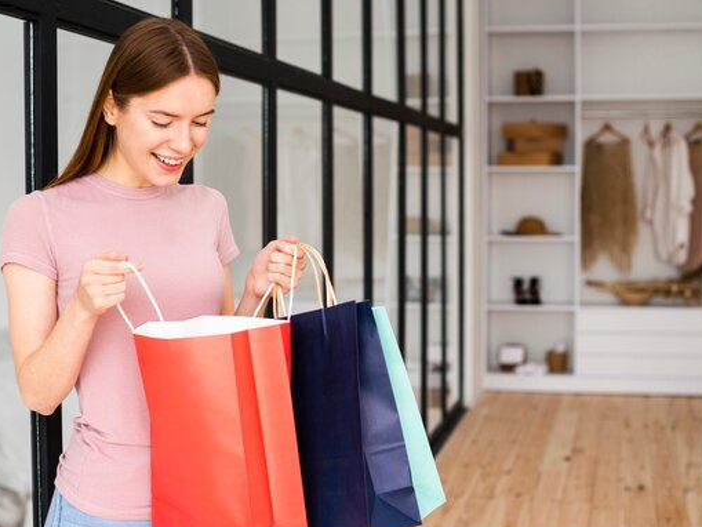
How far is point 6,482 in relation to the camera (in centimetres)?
153

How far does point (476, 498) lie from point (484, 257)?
2.59 meters

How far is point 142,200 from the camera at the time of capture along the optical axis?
1.35 metres

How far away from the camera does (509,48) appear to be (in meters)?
6.52

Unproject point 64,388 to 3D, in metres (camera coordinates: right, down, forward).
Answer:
(-0.31, 0.13, 1.22)

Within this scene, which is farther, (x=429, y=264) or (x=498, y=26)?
(x=498, y=26)

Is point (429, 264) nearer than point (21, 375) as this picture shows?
No

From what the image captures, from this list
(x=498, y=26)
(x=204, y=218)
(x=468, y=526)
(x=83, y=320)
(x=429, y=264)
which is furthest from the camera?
(x=498, y=26)

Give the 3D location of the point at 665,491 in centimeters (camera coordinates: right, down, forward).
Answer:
(112, 81, 405)

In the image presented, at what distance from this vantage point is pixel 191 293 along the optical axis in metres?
1.35

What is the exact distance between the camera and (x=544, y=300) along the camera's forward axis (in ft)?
21.6

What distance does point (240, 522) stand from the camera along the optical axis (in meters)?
1.21

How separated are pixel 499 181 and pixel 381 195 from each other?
9.48 feet

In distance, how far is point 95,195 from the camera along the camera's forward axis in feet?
4.31

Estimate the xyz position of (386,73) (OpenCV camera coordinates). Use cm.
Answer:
(12, -64, 383)

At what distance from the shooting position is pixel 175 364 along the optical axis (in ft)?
3.90

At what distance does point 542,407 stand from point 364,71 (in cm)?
285

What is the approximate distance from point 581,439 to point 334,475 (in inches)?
152

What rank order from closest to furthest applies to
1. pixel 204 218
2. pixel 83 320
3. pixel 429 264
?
pixel 83 320 < pixel 204 218 < pixel 429 264

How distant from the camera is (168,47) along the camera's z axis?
1.26 metres

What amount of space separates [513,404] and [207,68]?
4.78 metres

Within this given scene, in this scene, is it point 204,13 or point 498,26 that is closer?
point 204,13

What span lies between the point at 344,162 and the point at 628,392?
3.44m
